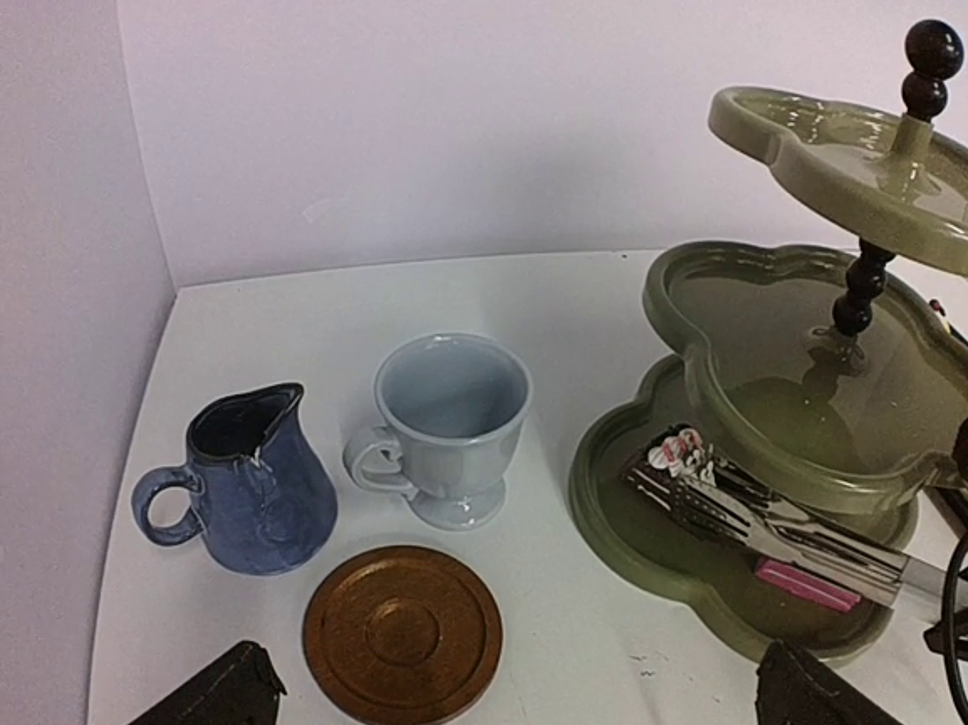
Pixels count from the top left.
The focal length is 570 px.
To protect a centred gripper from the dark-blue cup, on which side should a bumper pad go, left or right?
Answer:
left
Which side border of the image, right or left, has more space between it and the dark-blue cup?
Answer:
right
